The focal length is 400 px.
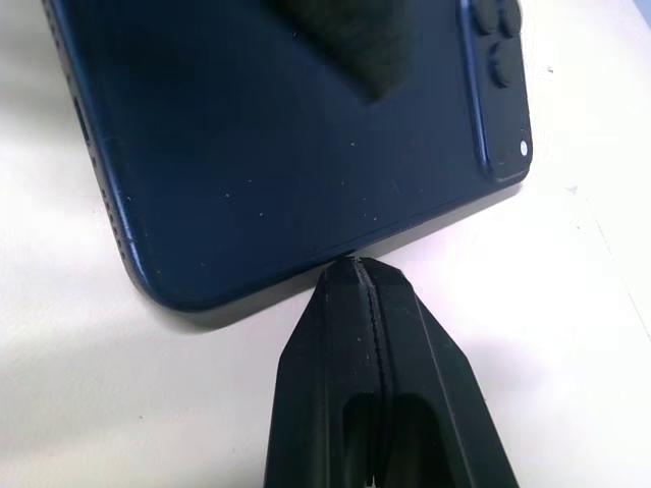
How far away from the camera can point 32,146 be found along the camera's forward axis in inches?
3.06

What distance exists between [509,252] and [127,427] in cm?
13.7

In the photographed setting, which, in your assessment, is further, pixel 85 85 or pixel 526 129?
pixel 526 129

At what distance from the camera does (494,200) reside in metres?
0.164

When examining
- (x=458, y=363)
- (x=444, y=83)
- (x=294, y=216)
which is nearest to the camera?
(x=458, y=363)

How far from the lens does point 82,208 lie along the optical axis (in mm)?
79

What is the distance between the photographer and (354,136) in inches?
3.84

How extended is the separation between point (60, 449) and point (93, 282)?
3.0 centimetres

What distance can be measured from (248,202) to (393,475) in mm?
55

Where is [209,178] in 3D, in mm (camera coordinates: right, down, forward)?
(-22, -13, 78)

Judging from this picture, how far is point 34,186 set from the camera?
0.250 ft

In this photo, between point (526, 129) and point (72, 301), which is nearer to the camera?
point (72, 301)

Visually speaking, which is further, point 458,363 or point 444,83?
point 444,83

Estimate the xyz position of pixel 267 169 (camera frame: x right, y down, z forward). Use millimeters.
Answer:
(-12, -16, 85)

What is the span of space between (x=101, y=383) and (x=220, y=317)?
2.5 cm

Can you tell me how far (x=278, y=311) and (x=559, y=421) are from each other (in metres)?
0.104

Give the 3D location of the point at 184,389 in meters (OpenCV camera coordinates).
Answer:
(-0.029, 0.030, 0.081)

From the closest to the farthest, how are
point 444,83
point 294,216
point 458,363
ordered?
point 458,363 < point 294,216 < point 444,83

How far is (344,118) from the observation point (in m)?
0.096

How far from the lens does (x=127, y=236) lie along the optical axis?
0.235 feet

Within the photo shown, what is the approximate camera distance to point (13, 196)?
74 millimetres

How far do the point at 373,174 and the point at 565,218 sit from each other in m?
0.132

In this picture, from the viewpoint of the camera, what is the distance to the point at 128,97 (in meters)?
0.070
